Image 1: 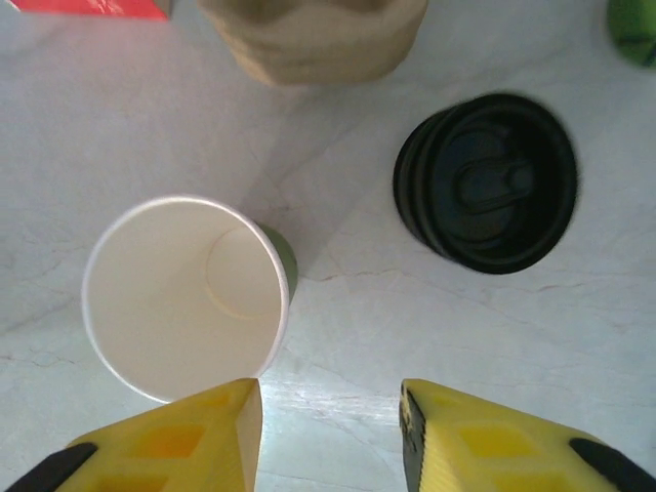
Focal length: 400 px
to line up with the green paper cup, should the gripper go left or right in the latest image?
right
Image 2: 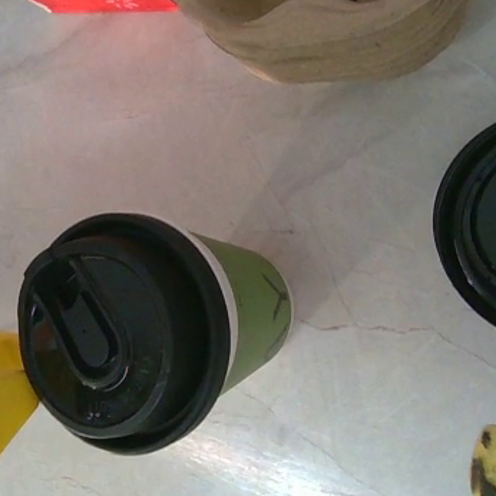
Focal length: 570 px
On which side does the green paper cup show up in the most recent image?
left
